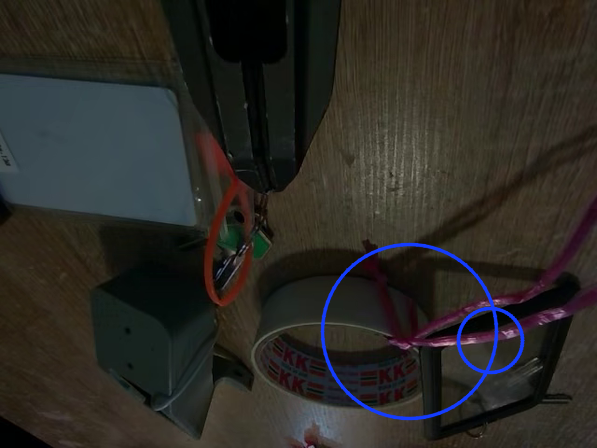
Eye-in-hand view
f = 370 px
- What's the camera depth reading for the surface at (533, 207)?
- 163 mm.
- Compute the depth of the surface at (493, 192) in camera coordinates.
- 161 mm.
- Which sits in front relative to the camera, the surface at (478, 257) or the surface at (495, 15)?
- The surface at (495, 15).
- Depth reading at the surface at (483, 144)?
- 148 mm.
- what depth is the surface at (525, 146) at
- 146 mm.
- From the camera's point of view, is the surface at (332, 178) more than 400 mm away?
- No.
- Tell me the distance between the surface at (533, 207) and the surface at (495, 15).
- 84 mm.
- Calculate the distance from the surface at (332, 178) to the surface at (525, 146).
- 78 mm.
